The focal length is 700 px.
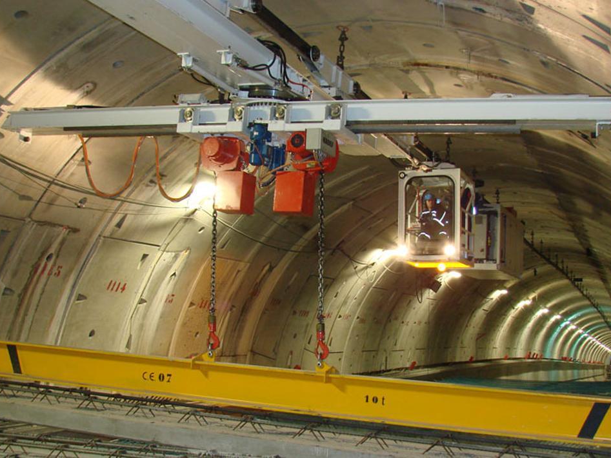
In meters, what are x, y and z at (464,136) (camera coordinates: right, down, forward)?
(2.38, -1.38, 10.42)

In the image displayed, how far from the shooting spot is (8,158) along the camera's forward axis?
22.6 feet

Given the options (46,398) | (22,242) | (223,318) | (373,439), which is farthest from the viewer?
(223,318)

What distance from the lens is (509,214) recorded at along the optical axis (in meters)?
12.4

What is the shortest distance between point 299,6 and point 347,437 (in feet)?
12.8

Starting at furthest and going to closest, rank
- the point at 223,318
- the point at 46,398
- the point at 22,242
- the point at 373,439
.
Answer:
the point at 223,318 > the point at 22,242 > the point at 46,398 > the point at 373,439

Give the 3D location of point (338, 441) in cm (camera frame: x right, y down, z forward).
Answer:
(24, 156, 513)

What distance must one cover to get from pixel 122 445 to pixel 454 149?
7.61 meters

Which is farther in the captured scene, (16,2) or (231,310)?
(231,310)

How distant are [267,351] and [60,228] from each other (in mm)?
6379

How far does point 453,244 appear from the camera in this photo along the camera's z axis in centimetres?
928

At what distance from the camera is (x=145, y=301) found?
9897 mm

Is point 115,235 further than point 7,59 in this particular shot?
Yes

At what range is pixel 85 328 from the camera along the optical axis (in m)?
8.88

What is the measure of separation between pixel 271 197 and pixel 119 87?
3.93m

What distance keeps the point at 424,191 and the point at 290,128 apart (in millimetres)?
4212

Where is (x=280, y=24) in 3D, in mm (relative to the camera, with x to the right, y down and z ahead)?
(-202, -1685, 5754)

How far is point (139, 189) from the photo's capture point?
873 centimetres

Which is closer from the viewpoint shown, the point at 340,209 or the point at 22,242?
the point at 22,242

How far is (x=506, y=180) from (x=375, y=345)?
6.64 metres

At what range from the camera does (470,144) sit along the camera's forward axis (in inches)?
427

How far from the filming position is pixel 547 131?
9.03 m

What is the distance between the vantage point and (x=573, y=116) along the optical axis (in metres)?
4.97
